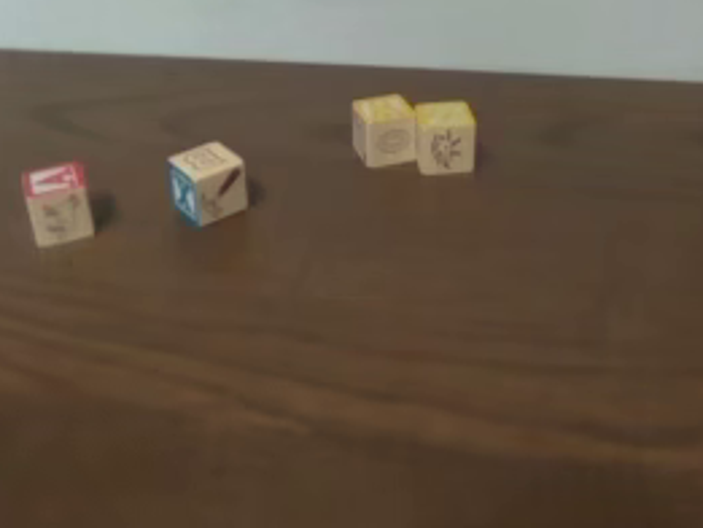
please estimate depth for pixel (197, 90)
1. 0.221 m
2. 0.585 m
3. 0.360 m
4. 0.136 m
2
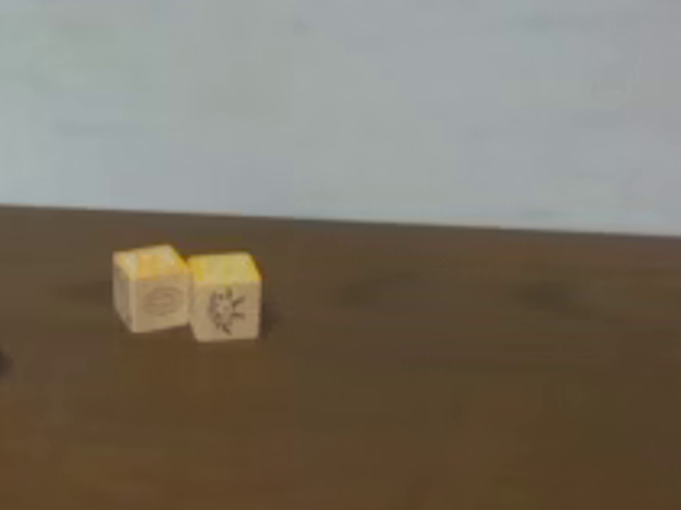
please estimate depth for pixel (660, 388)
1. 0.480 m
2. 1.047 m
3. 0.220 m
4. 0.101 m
1
